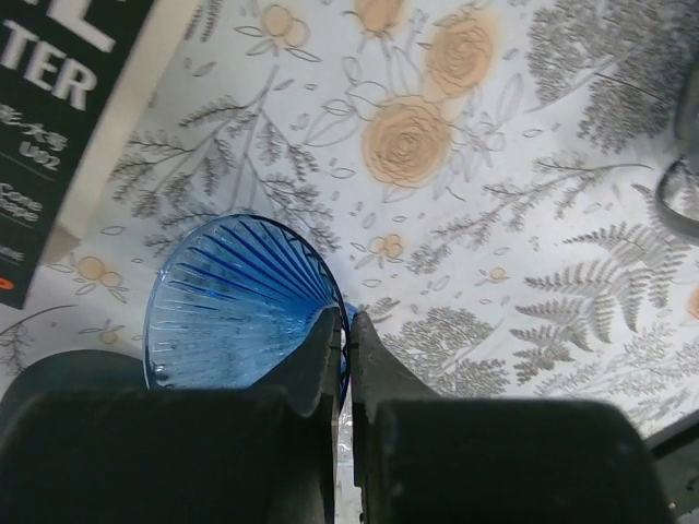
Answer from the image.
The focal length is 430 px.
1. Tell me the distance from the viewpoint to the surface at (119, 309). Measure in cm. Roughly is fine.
The depth is 21 centimeters.
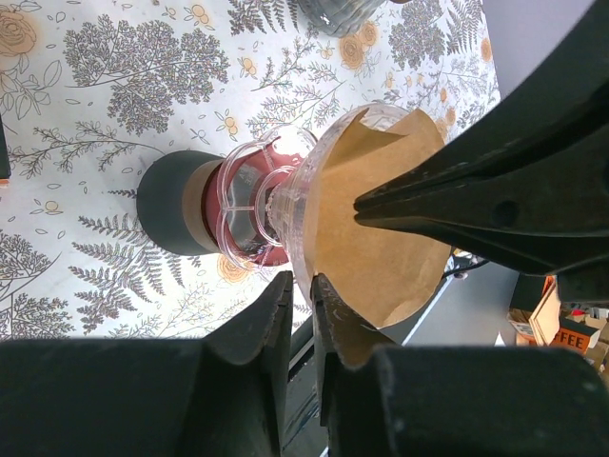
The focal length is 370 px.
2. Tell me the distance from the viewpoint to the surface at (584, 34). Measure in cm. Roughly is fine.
The depth is 8 centimeters.
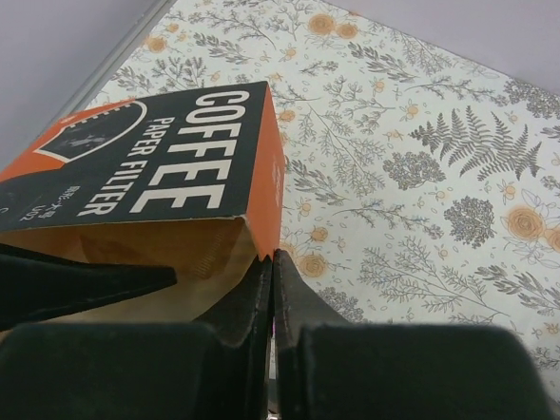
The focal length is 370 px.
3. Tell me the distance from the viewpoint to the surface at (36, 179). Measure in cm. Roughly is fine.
The depth is 14 centimeters.
